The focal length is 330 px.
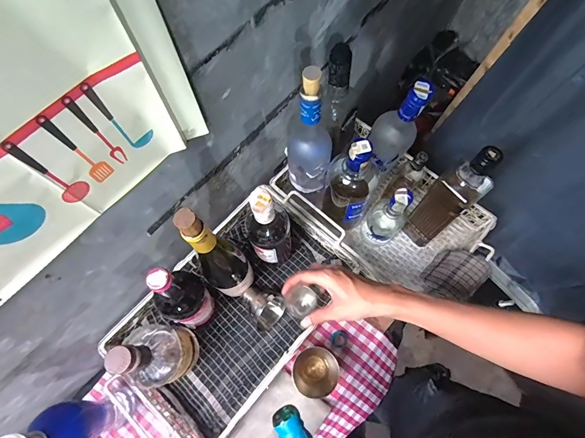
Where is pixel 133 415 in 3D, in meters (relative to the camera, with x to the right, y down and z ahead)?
(-0.295, 0.366, 0.622)

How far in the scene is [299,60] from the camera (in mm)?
497

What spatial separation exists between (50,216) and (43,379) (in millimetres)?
349

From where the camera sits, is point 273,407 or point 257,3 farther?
point 273,407

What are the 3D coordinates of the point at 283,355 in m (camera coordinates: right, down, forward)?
(-0.017, 0.252, 0.616)

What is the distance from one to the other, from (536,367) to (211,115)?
49.9 cm

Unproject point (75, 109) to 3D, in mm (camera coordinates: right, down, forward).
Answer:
(-178, -89, 274)

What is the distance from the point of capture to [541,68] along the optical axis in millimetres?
520

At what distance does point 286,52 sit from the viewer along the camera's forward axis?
0.460 m

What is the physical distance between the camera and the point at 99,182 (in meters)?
0.342

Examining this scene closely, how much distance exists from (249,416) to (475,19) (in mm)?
1223

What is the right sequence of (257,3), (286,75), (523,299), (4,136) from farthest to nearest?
1. (523,299)
2. (286,75)
3. (257,3)
4. (4,136)

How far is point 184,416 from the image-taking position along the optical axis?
22.45 inches

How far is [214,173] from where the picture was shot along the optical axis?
0.512 m

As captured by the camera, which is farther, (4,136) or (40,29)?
(4,136)

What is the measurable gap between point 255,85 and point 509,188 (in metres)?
0.534

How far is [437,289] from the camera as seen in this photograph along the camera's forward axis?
59.3 cm

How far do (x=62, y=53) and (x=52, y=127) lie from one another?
0.198 feet

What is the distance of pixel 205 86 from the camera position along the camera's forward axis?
1.243 ft

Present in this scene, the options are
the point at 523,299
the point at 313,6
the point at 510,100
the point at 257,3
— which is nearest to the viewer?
the point at 257,3

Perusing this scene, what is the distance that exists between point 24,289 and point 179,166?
0.713 ft

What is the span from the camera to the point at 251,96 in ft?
1.523

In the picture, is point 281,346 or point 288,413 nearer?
point 288,413
